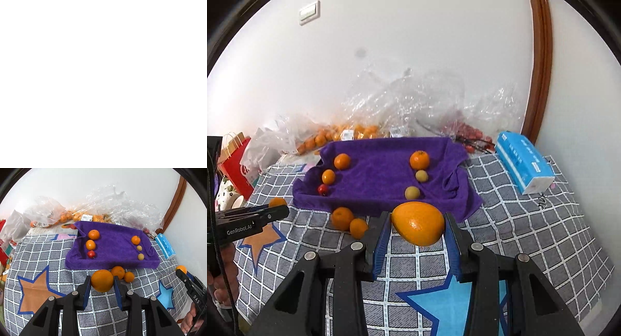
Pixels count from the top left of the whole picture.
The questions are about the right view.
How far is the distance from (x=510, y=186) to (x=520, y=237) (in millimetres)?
112

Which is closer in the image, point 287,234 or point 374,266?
point 374,266

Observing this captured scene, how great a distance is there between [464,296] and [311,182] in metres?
0.358

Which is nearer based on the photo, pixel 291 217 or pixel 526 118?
pixel 291 217

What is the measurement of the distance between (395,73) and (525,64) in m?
0.460

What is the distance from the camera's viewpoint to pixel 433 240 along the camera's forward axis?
0.101 meters

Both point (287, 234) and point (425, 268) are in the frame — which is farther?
point (287, 234)

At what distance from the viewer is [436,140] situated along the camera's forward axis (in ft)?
1.276

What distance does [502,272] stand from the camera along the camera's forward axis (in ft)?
0.201

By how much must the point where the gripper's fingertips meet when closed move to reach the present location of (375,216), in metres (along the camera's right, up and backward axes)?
(-0.074, -0.034, -0.137)

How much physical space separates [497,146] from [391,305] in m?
0.399

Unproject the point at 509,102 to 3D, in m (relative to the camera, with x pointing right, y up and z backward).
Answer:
(0.271, 0.215, -0.374)

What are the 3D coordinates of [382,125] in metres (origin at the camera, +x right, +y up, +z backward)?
(-0.105, 0.155, -0.464)

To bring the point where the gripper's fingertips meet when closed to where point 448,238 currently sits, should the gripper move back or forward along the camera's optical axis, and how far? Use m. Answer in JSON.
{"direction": "back", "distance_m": 0.034}

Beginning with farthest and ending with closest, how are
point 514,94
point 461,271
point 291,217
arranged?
point 514,94 → point 291,217 → point 461,271

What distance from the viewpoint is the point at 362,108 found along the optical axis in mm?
430

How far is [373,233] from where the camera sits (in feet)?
0.290

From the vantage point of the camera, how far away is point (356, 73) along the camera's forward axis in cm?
41.2

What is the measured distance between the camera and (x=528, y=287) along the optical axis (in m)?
0.043

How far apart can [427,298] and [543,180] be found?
0.299 metres

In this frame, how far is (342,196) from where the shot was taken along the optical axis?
301 mm

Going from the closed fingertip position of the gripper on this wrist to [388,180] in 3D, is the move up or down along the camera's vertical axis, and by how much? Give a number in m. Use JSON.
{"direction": "up", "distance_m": 0.027}

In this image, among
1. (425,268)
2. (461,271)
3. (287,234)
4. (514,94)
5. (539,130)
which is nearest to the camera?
(461,271)

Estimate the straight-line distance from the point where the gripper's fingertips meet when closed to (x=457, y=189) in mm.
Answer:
170

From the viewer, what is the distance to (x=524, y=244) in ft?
0.654

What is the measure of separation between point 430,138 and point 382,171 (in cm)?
14.6

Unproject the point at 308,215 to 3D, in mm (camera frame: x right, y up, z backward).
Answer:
(-221, -80, -263)
